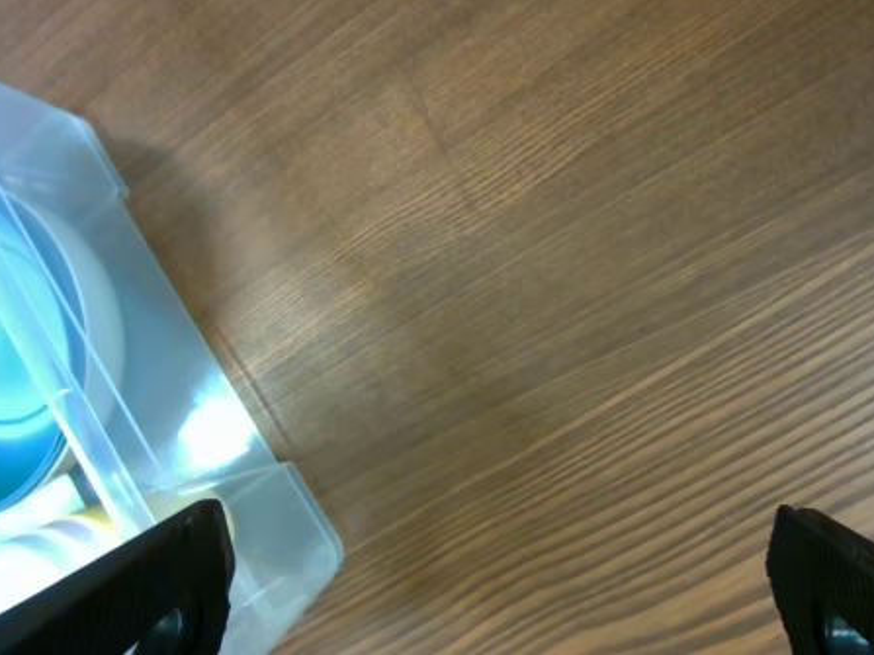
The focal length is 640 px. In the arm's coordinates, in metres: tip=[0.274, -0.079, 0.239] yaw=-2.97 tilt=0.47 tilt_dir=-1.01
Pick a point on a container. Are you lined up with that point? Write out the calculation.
Container: pixel (2, 155)
Going straight down, the gripper lands at: (607, 367)
Gap right in the image ≈ -0.302 m
Gap up in the image ≈ 0.108 m
Image right, in the arm's axes = (cos(yaw), sin(yaw)) = (cos(-2.97), sin(-2.97)) = (-0.985, -0.171)
Image up, in the arm's axes = (-sin(yaw), cos(yaw)) = (0.171, -0.985)
Move = gap right × image right + gap up × image up = -0.302 × (-0.985, -0.171) + 0.108 × (0.171, -0.985) = (0.316, -0.055) m
Goal = tip + move = (0.274, -0.079) + (0.316, -0.055) = (0.590, -0.134) m
Length of the move = √(0.316² + (-0.055)²) = 0.321 m
Lined up (within 0.02 m)? 0.321 ≥ 0.02, so no
